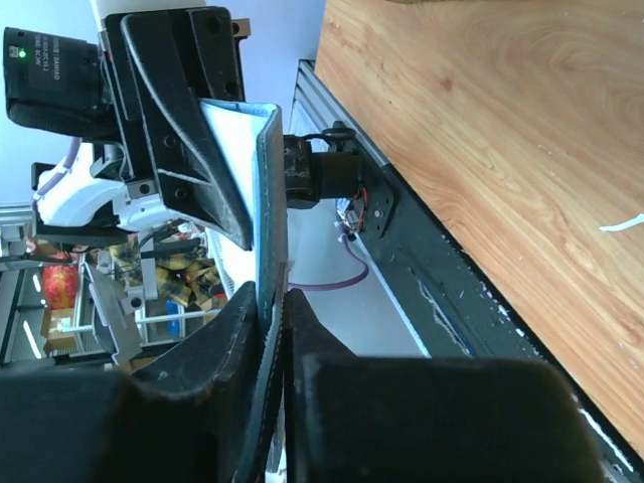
Distance of pixel (63, 311) from the lens (centimetres)? Round it.
410 cm
From this vantage point, how far off is pixel (518, 123) (centimetres)? Round it.
34 cm
Let me check the distance from pixel (63, 311) to pixel (153, 173). Give it in centimetres. Round it.
464 cm
depth from camera for pixel (477, 169)
Give it in centimetres. Round it.
39 cm
Seen from the camera, which is farther off, pixel (122, 102) or pixel (95, 87)?
pixel (95, 87)
Any idea how far pixel (95, 87) is from pixel (518, 123) (centimetres)? Round it.
31 cm
